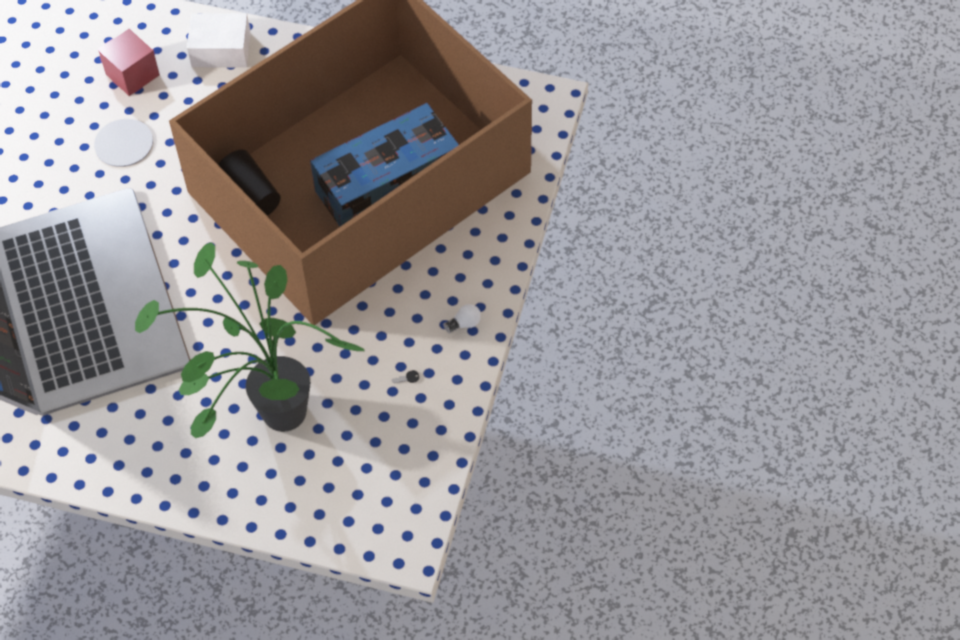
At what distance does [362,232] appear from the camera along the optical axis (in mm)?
2412

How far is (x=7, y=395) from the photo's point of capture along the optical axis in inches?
93.19

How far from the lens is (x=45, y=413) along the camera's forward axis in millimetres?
2426

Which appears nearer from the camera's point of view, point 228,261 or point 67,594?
point 228,261

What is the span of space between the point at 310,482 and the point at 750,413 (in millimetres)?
1039

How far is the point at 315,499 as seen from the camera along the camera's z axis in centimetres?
236.0

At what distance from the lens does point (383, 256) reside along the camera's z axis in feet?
8.193

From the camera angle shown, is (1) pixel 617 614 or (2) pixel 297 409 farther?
(1) pixel 617 614

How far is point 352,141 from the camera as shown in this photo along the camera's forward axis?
2.562 meters

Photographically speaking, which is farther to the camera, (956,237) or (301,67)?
(956,237)

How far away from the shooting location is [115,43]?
2688mm

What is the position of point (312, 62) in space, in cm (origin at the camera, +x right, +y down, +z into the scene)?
(-24.1, -37.1, 259.8)

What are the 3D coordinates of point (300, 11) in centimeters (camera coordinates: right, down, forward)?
(-36.1, -62.1, 363.3)

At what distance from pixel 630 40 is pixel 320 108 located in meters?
1.068

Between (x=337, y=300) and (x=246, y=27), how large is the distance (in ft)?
1.646

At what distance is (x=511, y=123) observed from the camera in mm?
2487

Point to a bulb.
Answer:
[464,318]

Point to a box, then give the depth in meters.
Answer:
(379, 162), 2.542 meters

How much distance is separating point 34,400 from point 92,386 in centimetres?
7.8
